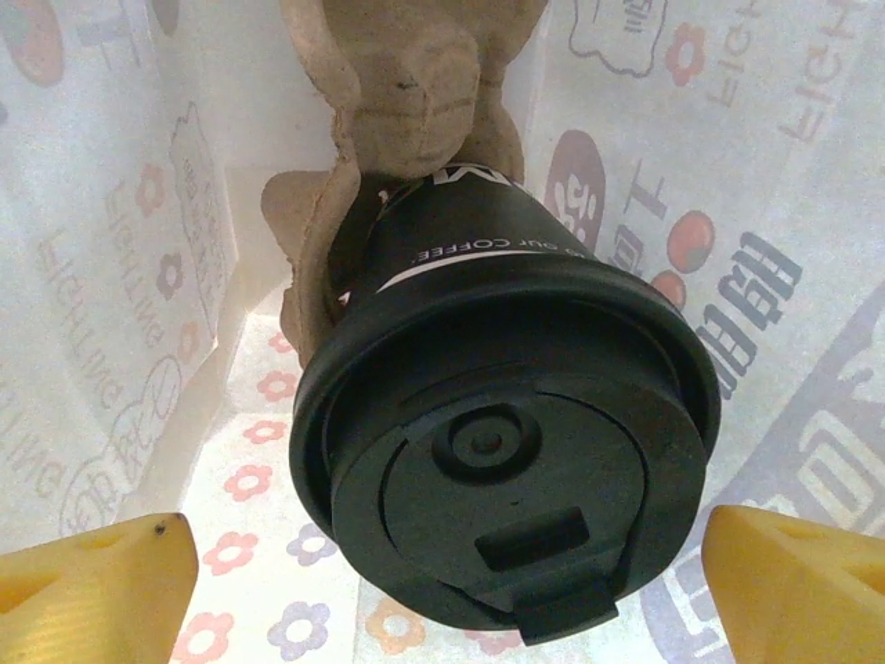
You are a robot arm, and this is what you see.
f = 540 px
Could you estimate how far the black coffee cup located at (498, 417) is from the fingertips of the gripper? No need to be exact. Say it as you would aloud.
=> One inch.
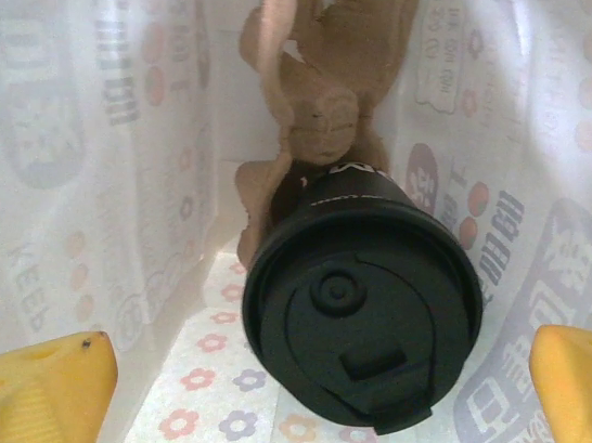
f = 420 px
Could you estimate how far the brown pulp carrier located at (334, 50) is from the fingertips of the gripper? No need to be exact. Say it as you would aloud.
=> Seven inches.
